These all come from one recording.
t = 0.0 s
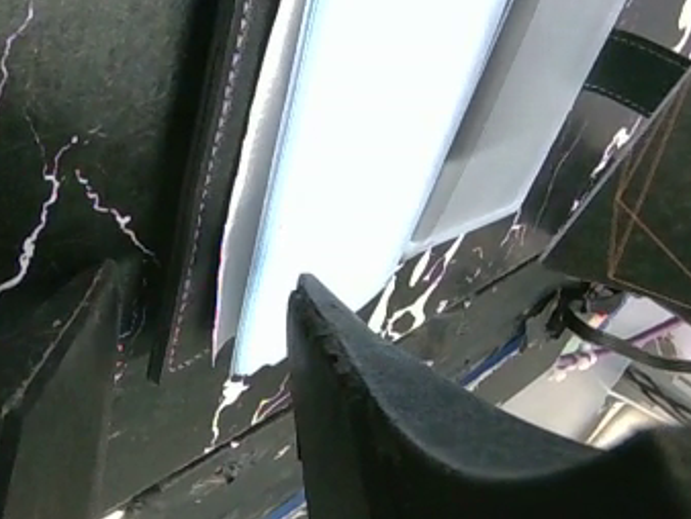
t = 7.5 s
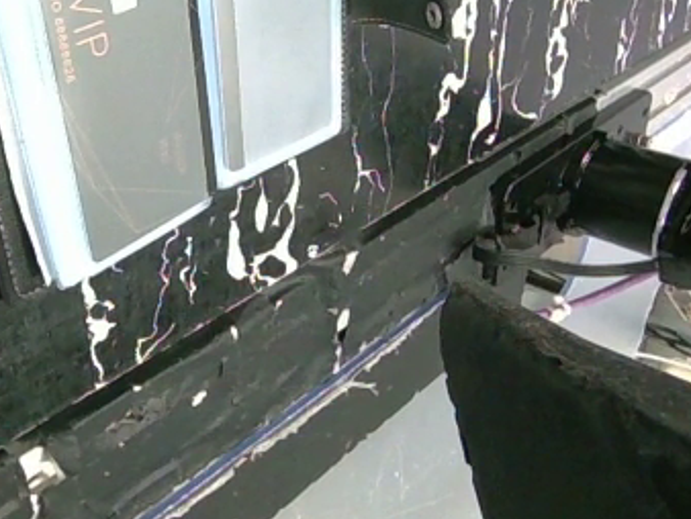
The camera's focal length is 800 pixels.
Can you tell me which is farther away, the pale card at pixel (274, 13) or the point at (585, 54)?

the point at (585, 54)

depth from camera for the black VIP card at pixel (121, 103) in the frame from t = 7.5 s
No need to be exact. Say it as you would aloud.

two hundred eighteen millimetres

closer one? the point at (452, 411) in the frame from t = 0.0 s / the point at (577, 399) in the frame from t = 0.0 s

the point at (452, 411) in the frame from t = 0.0 s

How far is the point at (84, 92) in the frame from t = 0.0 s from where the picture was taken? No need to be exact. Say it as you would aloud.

one hundred sixteen millimetres

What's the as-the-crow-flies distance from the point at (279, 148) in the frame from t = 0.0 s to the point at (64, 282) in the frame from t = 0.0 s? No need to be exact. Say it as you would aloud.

forty-five millimetres

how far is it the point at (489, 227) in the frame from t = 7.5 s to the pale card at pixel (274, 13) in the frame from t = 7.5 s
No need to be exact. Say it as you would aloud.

two hundred forty-eight millimetres

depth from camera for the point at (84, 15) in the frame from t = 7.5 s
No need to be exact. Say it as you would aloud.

one hundred ninety-eight millimetres

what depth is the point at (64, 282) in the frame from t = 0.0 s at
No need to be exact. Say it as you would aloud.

one hundred thirty-eight millimetres

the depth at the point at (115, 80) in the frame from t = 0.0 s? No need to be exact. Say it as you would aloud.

one hundred nineteen millimetres

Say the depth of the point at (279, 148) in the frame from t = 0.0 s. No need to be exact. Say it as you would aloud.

one hundred forty-two millimetres

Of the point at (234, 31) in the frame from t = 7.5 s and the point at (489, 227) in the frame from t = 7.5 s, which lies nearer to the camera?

the point at (234, 31) in the frame from t = 7.5 s

